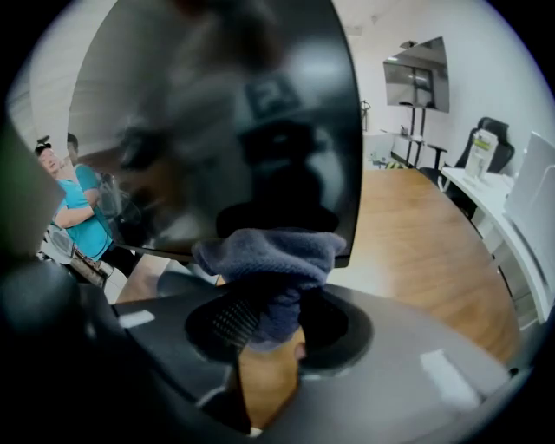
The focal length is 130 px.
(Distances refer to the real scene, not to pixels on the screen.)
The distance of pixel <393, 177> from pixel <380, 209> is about 18.5 centimetres.
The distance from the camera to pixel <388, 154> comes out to 180.5 centimetres.
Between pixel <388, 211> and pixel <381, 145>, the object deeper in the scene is pixel <381, 145>.
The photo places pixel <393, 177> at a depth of 33.2 centimetres.
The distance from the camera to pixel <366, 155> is 199.2 centimetres.
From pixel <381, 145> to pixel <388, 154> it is 23.3 centimetres.
